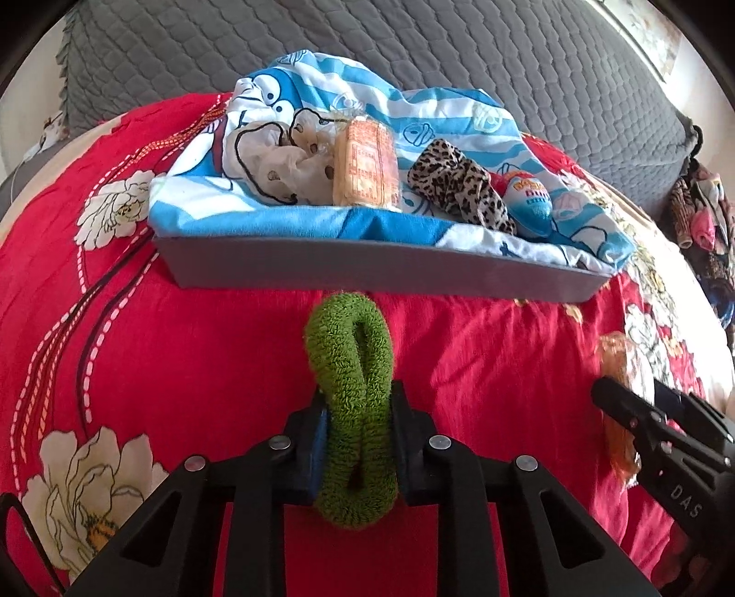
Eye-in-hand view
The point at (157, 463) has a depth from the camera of 90 mm.
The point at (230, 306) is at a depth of 138 mm.
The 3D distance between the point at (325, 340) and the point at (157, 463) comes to 99 mm.
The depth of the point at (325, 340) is 106 mm.
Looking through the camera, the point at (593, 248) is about 145 mm away.
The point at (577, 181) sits 316 mm from the camera.
